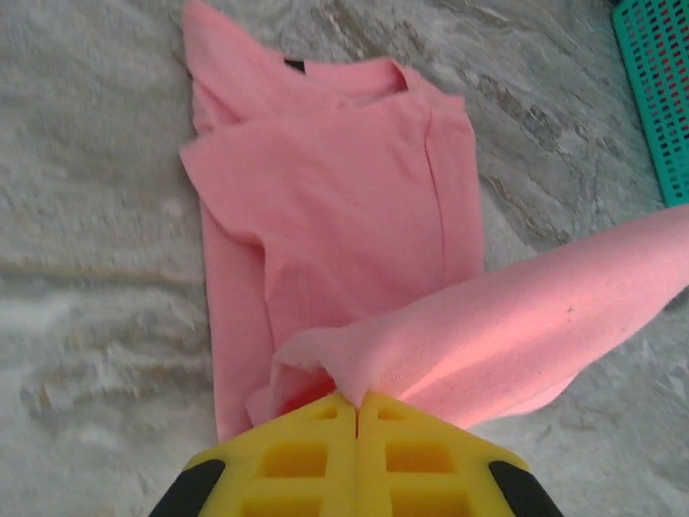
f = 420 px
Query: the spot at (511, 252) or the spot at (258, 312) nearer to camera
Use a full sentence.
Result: In this photo, of the spot at (511, 252) and the spot at (258, 312), the one closer to the camera is the spot at (258, 312).
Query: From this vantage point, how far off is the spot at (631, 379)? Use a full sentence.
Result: The scene depth at the spot at (631, 379) is 41.6 cm.
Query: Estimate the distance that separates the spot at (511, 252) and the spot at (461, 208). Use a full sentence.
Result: Measured in 3D, the distance from the spot at (511, 252) to the spot at (461, 208) is 7.7 cm.
